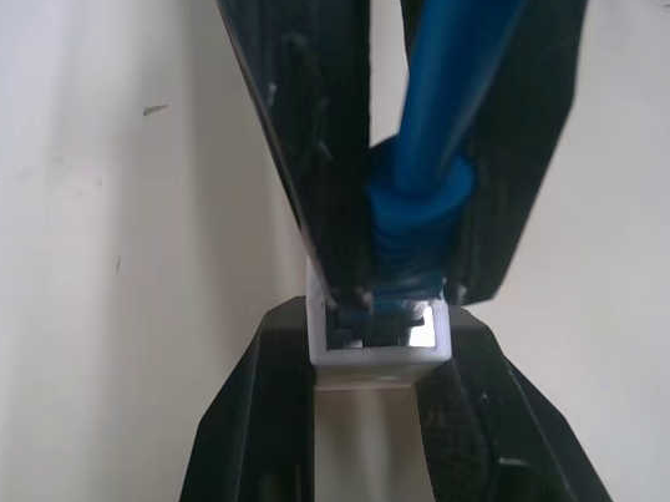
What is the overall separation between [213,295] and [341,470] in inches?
1.86

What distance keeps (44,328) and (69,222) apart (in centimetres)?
2.8

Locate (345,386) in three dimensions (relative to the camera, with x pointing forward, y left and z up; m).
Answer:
(0.086, -0.002, -0.024)

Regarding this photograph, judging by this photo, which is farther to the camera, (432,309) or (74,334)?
(74,334)

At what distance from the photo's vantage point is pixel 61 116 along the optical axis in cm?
13.7

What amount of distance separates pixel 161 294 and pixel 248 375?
5.1 centimetres

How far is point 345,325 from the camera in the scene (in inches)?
2.84

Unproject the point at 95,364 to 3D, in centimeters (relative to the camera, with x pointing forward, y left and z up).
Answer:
(10.4, 5.2, -2.5)

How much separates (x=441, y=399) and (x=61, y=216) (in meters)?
0.10

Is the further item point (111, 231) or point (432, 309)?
point (111, 231)

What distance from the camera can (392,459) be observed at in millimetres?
90

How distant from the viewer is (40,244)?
118 mm

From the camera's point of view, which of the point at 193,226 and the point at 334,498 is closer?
the point at 334,498

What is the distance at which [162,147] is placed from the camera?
13.2 centimetres

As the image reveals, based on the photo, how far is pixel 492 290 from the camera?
6.0cm

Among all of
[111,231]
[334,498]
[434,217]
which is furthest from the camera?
[111,231]

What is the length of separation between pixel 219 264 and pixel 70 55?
8.9 centimetres

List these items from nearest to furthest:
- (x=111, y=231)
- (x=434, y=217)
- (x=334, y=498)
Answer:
1. (x=434, y=217)
2. (x=334, y=498)
3. (x=111, y=231)

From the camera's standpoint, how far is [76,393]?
0.330 ft

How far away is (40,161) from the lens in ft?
0.42

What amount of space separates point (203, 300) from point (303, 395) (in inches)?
2.02

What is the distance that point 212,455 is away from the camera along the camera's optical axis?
60 mm

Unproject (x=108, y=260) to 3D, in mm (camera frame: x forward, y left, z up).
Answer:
(116, 54, -2)
